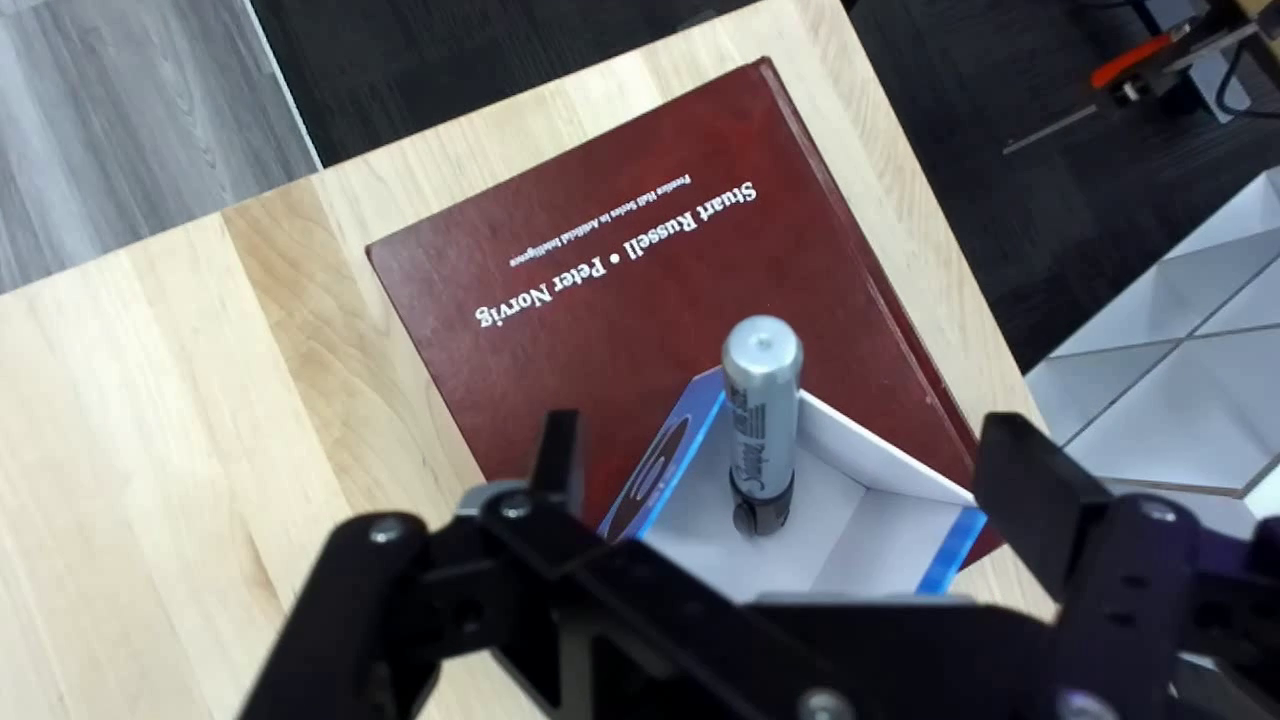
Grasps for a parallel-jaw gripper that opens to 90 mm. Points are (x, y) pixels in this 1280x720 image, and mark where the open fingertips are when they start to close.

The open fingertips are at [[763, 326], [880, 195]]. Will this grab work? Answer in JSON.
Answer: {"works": false, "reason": "finger_hits_object"}

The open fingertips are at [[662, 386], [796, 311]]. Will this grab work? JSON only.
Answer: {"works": true}

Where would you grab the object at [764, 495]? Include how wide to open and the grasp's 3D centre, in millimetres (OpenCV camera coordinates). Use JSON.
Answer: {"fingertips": [[662, 436], [835, 334]], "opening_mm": 59, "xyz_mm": [31, 7, 211]}

